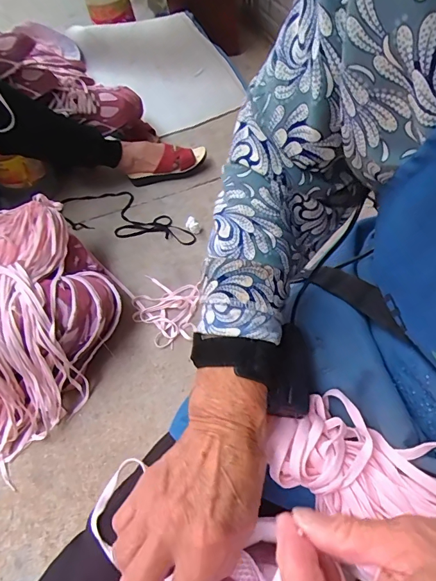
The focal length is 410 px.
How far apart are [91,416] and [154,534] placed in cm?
58.0

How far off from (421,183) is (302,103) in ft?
0.298

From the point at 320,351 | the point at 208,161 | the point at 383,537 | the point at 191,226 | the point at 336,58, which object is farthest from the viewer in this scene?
the point at 208,161

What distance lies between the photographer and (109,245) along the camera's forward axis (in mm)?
1072

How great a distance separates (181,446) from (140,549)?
6.4 cm

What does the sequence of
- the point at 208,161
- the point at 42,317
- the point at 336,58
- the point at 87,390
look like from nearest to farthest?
1. the point at 336,58
2. the point at 42,317
3. the point at 87,390
4. the point at 208,161

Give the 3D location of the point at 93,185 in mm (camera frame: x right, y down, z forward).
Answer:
(-357, -304, 1172)

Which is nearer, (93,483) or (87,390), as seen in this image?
(93,483)

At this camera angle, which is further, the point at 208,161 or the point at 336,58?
the point at 208,161

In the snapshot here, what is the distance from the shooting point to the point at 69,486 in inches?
27.75

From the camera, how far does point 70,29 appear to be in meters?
1.786

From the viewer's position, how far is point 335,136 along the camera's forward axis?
26.6 centimetres

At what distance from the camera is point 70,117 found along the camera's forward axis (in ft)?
3.508

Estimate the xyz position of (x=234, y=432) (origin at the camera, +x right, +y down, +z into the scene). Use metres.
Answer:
(0.011, 0.096, 0.275)

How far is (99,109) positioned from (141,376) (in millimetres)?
737

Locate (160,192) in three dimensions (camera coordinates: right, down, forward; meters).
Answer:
(-0.166, -0.285, 1.178)

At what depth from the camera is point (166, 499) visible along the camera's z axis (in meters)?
0.254

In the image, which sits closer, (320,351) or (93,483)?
(320,351)

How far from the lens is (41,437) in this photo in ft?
2.462

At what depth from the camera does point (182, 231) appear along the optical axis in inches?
41.44

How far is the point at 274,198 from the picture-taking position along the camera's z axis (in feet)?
0.989

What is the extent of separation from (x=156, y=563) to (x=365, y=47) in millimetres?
303

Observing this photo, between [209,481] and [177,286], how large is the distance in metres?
0.691
